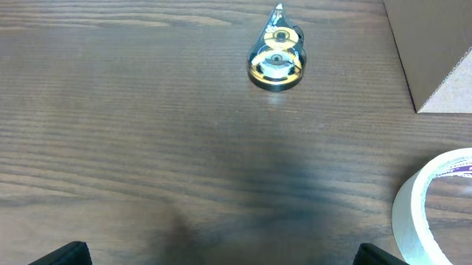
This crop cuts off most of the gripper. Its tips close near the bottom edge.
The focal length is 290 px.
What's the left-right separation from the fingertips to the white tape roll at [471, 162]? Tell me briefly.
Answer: Looks like 15.0 cm to the right.
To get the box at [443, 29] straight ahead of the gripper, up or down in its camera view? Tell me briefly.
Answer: Up in the wrist-cam view.
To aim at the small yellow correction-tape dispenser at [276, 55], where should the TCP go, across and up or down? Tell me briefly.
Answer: 4.5 cm to the right and 4.6 cm up.
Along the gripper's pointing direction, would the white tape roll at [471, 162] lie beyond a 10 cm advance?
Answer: no
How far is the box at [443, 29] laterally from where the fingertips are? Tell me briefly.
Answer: Just about 13.7 cm to the right.
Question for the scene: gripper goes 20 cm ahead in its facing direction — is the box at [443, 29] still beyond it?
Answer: no
